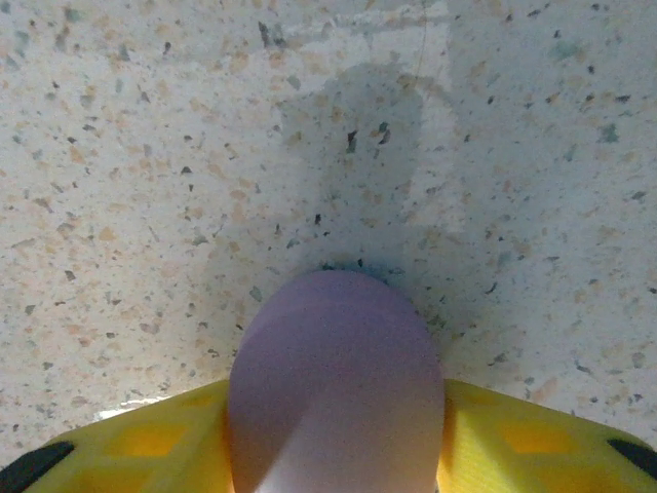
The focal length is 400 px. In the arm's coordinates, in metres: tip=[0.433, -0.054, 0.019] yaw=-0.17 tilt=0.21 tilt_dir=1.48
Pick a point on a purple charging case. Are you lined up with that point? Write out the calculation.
Purple charging case: at (338, 380)
Spot straight below the gripper: (335, 399)
Gap right in the image ≈ 0.001 m
Gap up in the image ≈ 0.017 m
Image right, in the arm's axes = (cos(yaw), sin(yaw)) = (cos(-0.17), sin(-0.17)) = (0.986, -0.169)
Image up, in the arm's axes = (-sin(yaw), cos(yaw)) = (0.169, 0.986)
Move = gap right * image right + gap up * image up = 0.001 * (0.986, -0.169) + 0.017 * (0.169, 0.986) = (0.004, 0.017) m
Goal = tip + move = (0.433, -0.054) + (0.004, 0.017) = (0.437, -0.037) m
Distance to move = sqrt(0.004^2 + 0.017^2) = 0.017 m
Lined up (within 0.02 m)? 0.017 < 0.02, so yes
